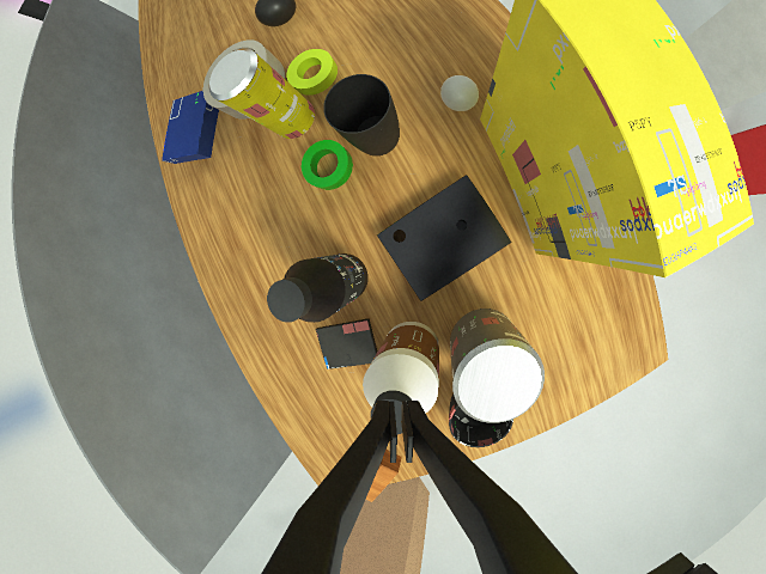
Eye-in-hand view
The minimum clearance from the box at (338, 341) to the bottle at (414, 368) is 0.8 cm.
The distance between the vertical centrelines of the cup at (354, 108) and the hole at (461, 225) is 13.3 cm.
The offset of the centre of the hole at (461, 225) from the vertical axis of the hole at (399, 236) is 6.2 cm.
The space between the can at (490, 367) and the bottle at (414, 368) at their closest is 1.2 cm.
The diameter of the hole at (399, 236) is 1.3 cm.
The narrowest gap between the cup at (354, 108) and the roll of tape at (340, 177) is 1.0 cm.
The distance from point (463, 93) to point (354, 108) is 11.0 cm.
